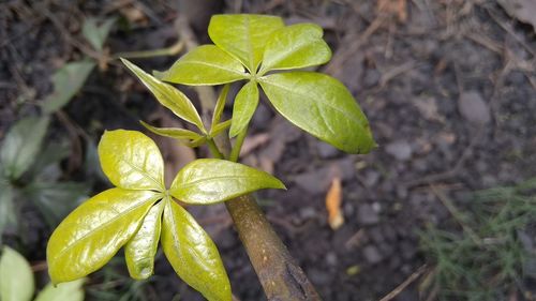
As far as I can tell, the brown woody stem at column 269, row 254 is 36.9cm from the camera.
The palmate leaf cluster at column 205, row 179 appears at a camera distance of 36.6cm.
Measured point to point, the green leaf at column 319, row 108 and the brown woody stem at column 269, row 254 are 8.1cm apart.
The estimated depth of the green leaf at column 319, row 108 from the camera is 38.0cm.
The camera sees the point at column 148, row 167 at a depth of 37.9cm.
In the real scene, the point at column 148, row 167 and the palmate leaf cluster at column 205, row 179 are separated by 3.5cm, point to point.
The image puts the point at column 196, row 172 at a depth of 37.0cm.
